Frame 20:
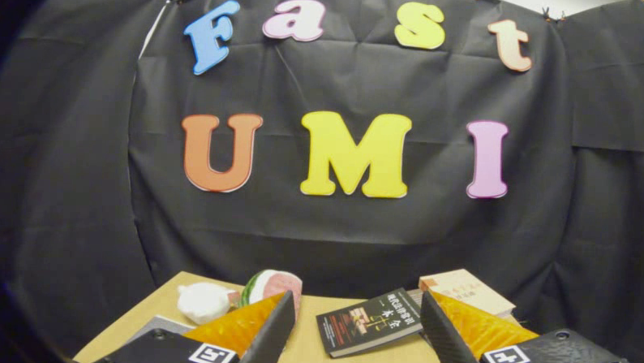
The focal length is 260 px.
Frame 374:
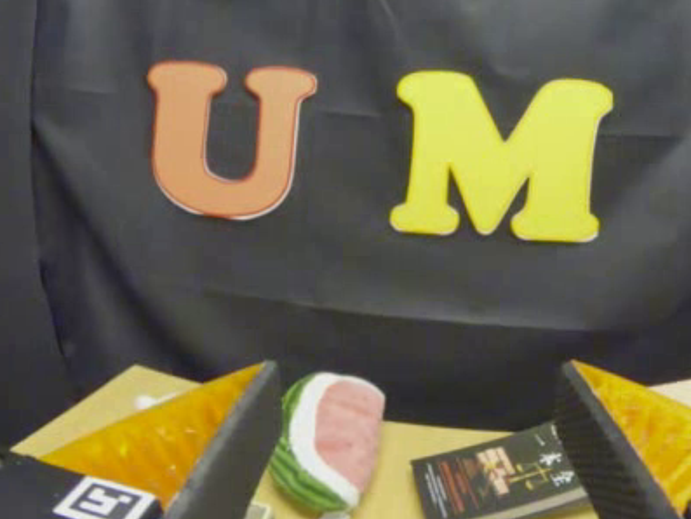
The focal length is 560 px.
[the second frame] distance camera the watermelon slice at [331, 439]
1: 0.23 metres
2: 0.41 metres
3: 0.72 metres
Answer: 3: 0.72 metres
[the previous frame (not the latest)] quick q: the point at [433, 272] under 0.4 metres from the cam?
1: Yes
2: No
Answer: 2: No
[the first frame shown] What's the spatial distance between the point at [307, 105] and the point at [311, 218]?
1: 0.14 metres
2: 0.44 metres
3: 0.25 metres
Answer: 2: 0.44 metres
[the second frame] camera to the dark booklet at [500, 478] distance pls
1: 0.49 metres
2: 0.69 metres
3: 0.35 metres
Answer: 2: 0.69 metres
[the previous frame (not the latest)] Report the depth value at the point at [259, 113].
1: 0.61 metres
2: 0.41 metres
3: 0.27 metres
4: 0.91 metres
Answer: 4: 0.91 metres
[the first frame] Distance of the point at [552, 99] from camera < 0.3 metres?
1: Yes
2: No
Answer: 2: No
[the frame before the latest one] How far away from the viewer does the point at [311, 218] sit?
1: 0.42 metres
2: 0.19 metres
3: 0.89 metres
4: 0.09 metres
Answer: 3: 0.89 metres
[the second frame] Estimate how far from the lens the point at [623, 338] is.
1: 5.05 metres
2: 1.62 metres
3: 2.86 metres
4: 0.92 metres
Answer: 4: 0.92 metres
